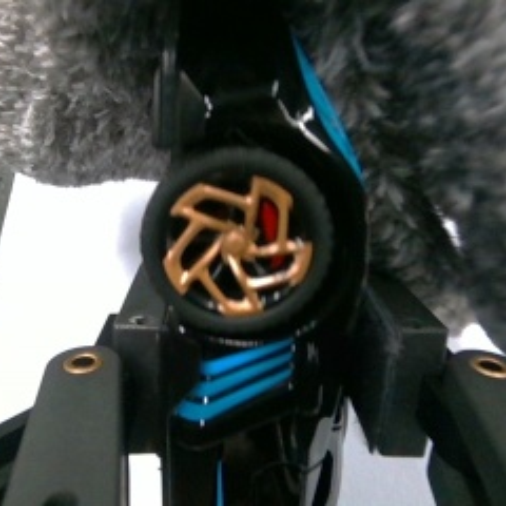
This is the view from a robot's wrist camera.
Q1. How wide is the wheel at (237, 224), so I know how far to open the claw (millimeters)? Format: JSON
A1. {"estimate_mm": 28}

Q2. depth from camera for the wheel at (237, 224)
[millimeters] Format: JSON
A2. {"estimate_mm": 67}

